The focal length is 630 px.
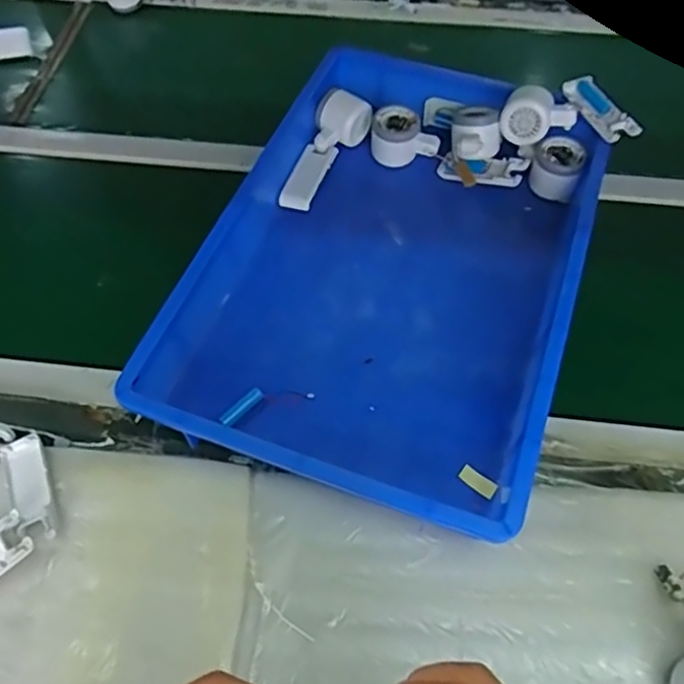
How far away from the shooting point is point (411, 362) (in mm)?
649

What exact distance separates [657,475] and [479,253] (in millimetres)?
297

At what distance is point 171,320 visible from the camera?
0.599 metres

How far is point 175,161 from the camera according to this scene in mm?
802

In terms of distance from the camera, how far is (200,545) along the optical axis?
54.8 cm

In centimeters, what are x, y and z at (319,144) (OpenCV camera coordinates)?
(-2.8, -24.5, 78.4)

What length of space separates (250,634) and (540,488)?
0.284 meters

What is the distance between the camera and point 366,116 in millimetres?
791

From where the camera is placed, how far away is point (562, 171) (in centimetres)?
73.2

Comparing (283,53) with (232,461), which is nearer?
(232,461)

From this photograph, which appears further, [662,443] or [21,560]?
[662,443]

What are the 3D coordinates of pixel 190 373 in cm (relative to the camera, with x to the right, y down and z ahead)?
(-15.2, 3.2, 63.2)

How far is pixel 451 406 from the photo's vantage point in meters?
0.621

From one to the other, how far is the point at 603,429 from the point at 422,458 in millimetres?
180

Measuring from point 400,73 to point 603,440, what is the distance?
0.534 m

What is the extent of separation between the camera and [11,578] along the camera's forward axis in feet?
1.744

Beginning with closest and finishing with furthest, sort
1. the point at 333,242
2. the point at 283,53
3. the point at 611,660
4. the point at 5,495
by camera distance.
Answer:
1. the point at 611,660
2. the point at 5,495
3. the point at 333,242
4. the point at 283,53

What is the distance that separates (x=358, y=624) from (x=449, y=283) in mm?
365

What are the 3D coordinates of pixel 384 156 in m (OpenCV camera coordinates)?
(0.053, -0.231, 0.788)

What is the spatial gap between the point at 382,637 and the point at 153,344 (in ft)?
1.060

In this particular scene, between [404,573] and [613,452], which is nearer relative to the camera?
[404,573]

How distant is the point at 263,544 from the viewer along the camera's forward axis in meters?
0.553

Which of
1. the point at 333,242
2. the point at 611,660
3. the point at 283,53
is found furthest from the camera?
the point at 283,53
